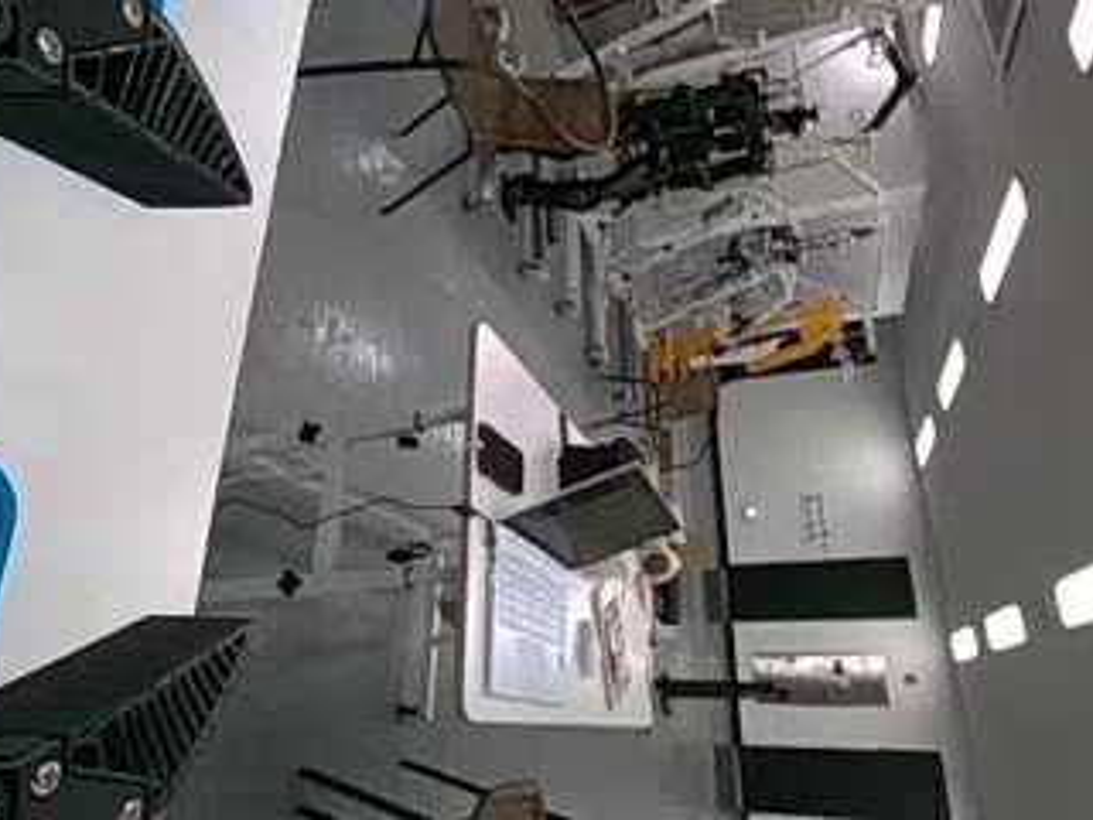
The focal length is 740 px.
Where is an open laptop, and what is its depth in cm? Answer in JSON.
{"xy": [599, 517], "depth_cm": 119.8}
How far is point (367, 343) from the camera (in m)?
2.217
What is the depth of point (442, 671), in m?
2.411
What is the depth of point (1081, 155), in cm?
381.6
